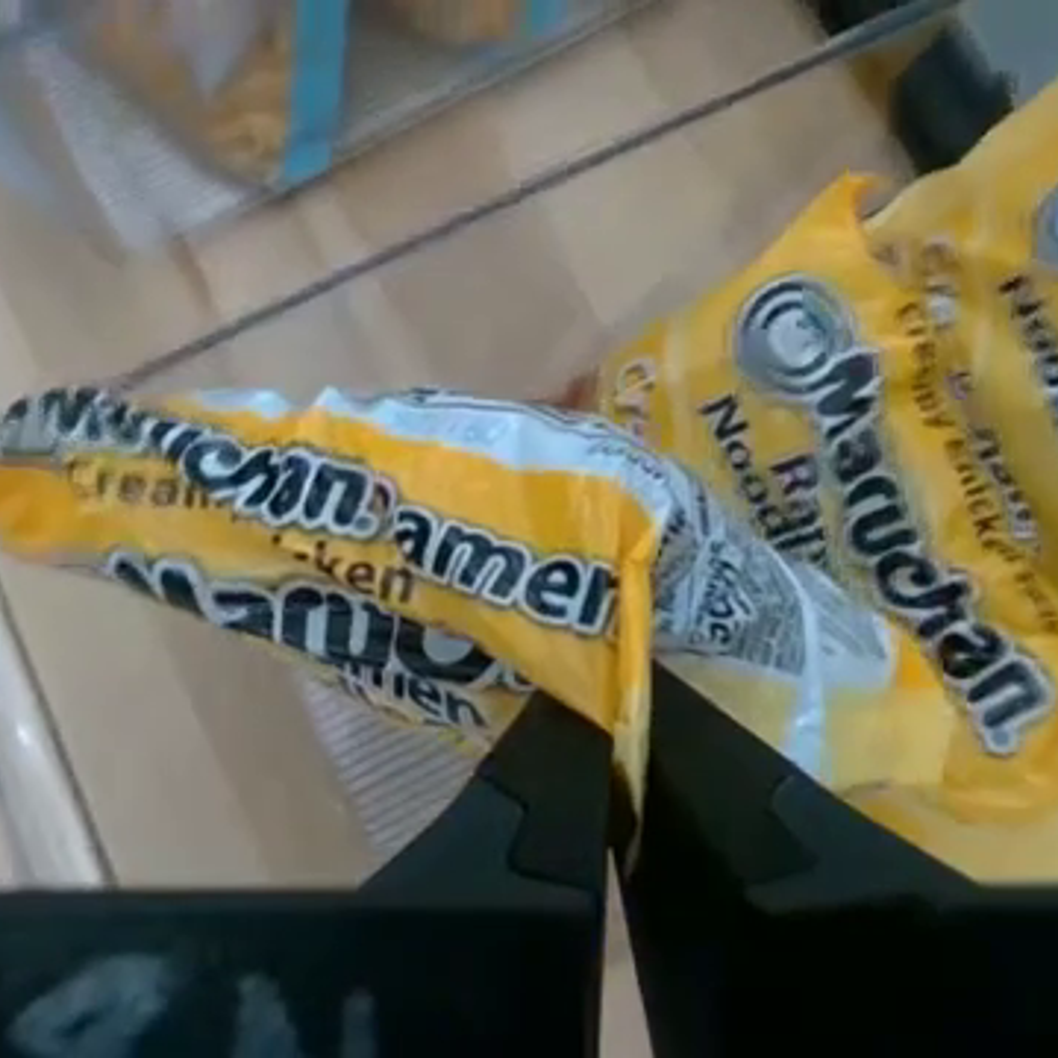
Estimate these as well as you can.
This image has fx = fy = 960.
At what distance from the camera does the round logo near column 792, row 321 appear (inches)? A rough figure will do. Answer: 7 inches.
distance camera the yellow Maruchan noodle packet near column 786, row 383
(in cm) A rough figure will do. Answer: 17 centimeters.
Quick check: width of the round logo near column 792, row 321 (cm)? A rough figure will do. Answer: 2 centimeters.
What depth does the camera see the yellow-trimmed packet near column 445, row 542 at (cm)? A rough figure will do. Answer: 10 centimeters.
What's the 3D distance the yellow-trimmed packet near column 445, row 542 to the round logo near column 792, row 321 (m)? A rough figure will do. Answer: 0.10 meters.
